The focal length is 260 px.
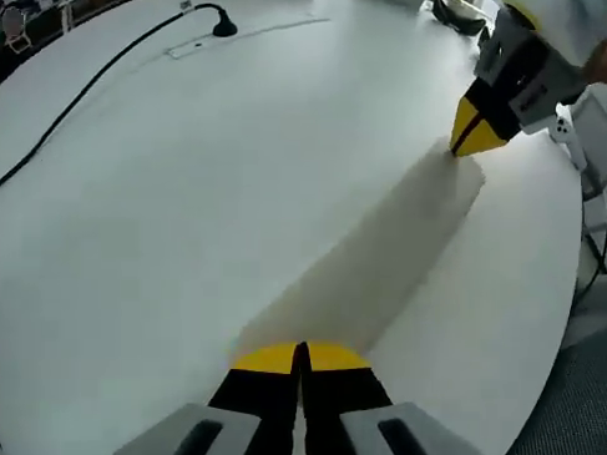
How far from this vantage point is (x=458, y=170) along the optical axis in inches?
9.07

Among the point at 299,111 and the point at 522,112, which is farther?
the point at 299,111

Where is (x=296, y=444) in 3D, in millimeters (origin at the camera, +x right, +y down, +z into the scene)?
(-5, 131, 119)

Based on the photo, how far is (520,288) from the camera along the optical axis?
0.180 m

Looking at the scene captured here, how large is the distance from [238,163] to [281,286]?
0.102 metres

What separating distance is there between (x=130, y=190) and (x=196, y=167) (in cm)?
6.0

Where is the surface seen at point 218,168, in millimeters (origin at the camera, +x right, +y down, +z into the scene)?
(-67, -46, 197)

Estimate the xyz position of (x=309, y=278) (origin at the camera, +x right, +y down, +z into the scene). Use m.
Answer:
(0.004, 0.033, 0.168)

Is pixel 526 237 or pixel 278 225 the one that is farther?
pixel 526 237

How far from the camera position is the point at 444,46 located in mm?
404

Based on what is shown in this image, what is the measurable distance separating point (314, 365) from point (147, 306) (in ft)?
0.410

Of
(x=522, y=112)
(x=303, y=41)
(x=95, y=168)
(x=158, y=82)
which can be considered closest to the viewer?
(x=522, y=112)

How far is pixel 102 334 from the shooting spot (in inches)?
5.16

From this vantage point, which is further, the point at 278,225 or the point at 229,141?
the point at 229,141

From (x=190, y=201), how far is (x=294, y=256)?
3.44 inches

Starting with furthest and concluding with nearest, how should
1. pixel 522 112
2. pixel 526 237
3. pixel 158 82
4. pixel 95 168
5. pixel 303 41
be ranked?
pixel 303 41 > pixel 158 82 > pixel 526 237 > pixel 95 168 > pixel 522 112

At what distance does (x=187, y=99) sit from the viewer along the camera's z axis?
0.231 metres

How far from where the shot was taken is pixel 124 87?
0.779ft

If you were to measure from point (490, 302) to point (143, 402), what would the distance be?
26.7 cm

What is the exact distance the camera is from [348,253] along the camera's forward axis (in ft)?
0.586

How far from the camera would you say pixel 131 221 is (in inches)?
6.66

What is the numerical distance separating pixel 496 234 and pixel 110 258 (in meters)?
0.329

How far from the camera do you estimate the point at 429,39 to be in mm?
407
